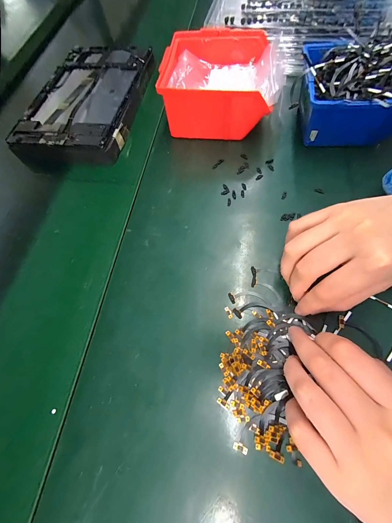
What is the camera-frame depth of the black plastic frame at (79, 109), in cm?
36.0
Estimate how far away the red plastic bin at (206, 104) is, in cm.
30.4
